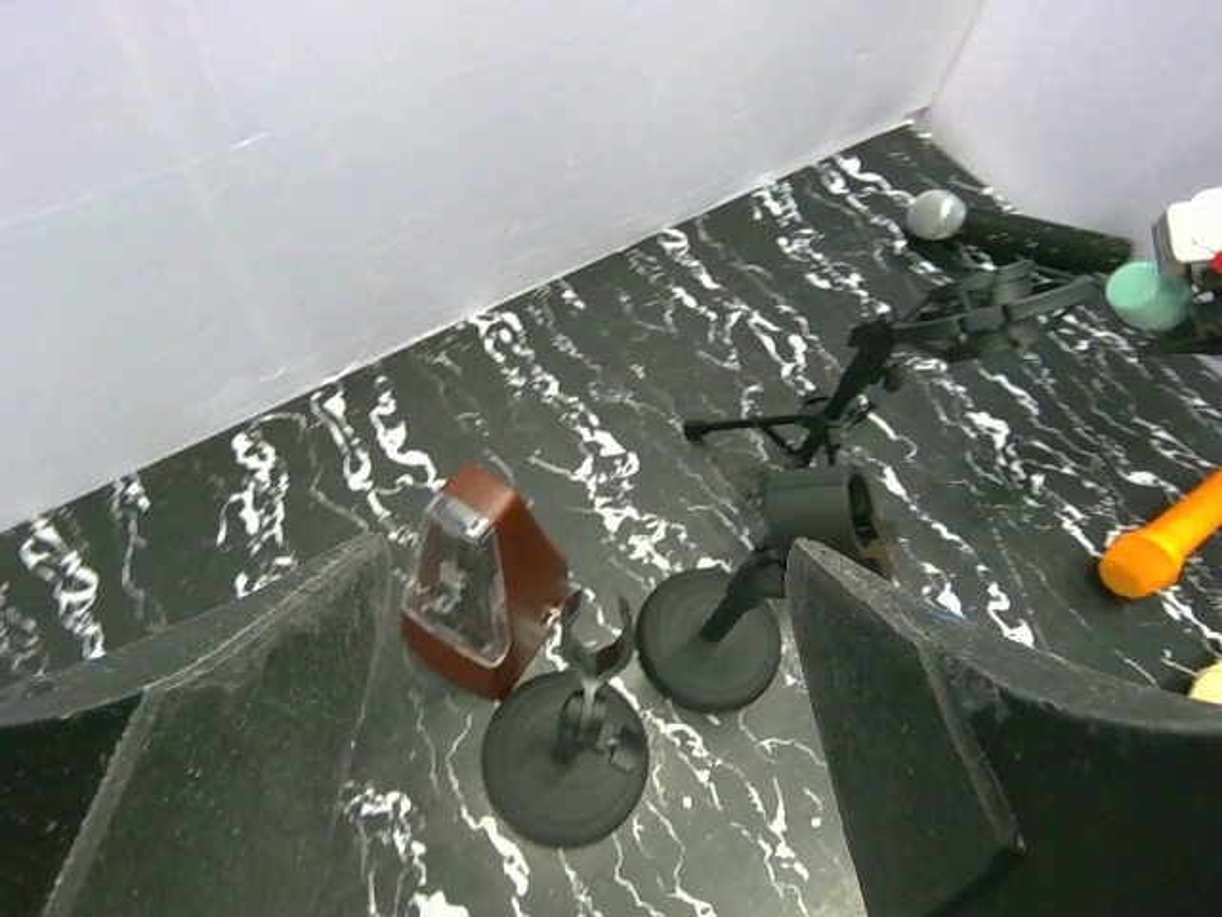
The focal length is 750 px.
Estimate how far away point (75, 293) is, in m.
0.467
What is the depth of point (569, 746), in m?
0.410
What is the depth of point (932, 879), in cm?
8.9
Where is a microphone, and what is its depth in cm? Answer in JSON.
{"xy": [940, 214], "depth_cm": 76.7}
